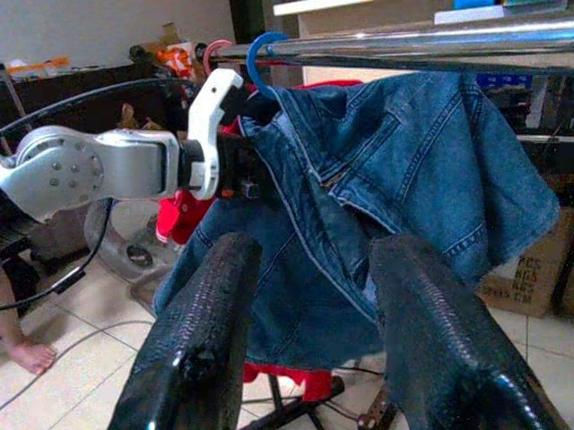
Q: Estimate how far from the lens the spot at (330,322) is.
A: 0.457 m.
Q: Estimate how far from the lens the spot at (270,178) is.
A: 0.370 m.
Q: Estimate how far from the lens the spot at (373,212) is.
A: 0.356 m.
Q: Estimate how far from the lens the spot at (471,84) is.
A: 0.389 m.
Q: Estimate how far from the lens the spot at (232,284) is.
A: 0.072 m.
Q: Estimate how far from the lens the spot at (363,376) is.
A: 0.940 m.
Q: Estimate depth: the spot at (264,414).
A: 0.903 m.
